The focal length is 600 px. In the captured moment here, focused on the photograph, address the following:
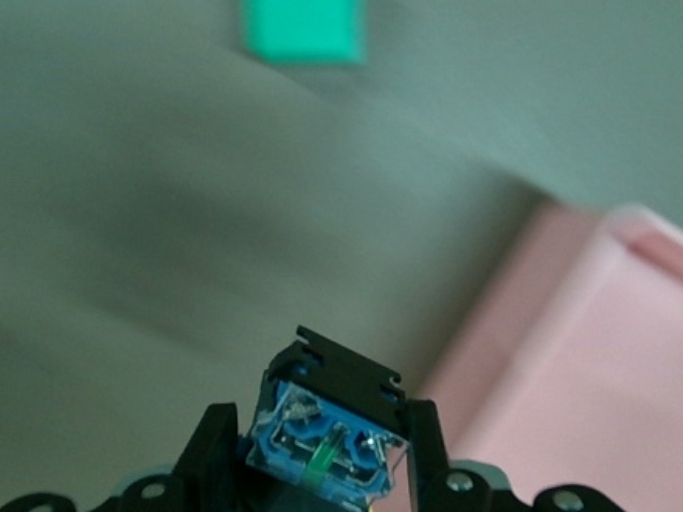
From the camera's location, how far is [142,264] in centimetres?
35.3

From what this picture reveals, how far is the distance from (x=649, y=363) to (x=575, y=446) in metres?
0.069

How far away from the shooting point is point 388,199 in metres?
0.344

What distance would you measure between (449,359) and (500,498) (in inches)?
9.84

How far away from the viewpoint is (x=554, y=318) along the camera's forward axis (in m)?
0.263

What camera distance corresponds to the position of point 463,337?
365 mm

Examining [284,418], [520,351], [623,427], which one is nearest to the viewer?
[284,418]

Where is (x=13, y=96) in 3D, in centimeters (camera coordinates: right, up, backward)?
(-18.1, 8.8, -33.0)

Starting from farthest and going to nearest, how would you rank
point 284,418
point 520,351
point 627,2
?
1. point 627,2
2. point 520,351
3. point 284,418

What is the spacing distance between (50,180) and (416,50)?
0.717ft

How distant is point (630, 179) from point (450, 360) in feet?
0.496

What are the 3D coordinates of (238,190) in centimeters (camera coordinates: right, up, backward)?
(-5.9, 3.8, -34.3)

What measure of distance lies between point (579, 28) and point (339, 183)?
16.1 cm

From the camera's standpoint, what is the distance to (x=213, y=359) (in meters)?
0.366

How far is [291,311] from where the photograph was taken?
360mm

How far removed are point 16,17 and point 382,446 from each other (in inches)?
12.17

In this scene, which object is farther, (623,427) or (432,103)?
(623,427)

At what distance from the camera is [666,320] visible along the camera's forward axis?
0.361 metres

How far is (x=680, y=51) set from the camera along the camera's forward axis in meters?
0.326

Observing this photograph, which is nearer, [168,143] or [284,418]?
[284,418]

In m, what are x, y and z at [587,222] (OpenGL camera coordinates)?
(0.120, 0.016, -0.288)

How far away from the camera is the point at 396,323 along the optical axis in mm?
362

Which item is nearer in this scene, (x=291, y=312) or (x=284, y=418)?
(x=284, y=418)
